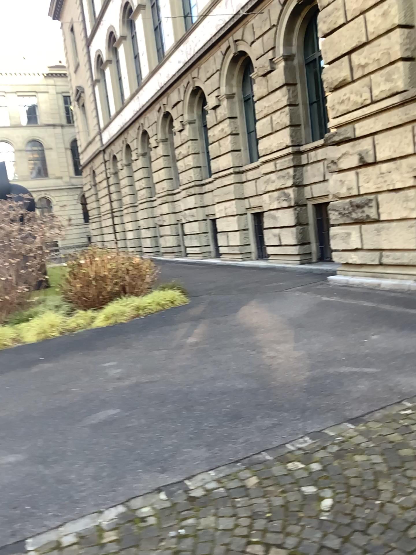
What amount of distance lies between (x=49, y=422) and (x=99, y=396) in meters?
0.61

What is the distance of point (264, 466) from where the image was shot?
2.92 metres

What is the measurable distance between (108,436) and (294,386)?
5.57 ft

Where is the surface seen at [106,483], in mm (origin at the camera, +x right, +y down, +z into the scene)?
(-645, 1355, 2916)

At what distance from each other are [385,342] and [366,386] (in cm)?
120

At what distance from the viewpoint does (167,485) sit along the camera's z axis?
2.82 meters

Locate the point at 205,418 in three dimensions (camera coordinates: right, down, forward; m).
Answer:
(-0.01, 1.21, 3.75)

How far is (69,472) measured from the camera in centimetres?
310

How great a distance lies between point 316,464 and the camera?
2.86 m

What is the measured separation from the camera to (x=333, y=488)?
2592 millimetres

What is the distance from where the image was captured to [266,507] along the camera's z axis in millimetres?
2494

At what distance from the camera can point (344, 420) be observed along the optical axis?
3389 millimetres

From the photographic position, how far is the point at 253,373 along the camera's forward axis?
183 inches

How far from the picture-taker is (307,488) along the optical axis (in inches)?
103

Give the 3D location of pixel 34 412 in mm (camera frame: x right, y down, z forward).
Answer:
(-1674, 1364, 4430)
